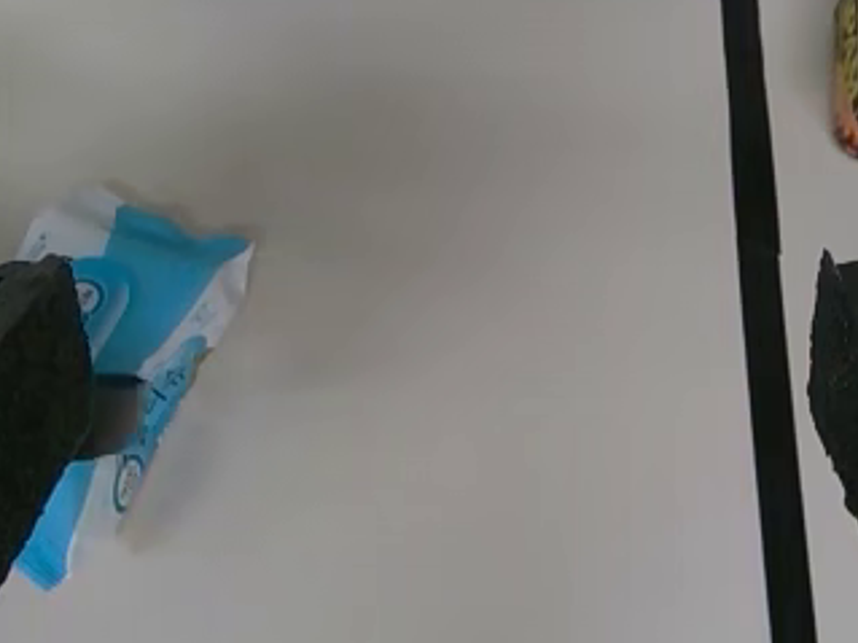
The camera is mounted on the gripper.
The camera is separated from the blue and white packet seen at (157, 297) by 409 mm.
